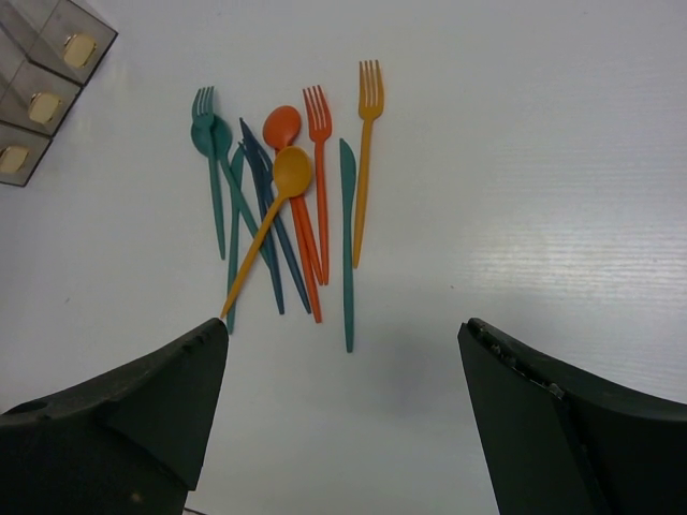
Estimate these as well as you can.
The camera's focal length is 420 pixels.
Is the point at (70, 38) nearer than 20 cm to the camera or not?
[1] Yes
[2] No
2

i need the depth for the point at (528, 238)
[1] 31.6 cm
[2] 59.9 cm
1

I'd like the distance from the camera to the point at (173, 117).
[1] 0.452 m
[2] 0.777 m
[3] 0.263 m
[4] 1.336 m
1

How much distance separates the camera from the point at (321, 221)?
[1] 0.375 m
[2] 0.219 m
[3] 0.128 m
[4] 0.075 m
1

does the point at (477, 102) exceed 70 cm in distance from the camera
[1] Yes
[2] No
2

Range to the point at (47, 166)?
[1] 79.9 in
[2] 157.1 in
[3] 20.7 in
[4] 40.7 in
3

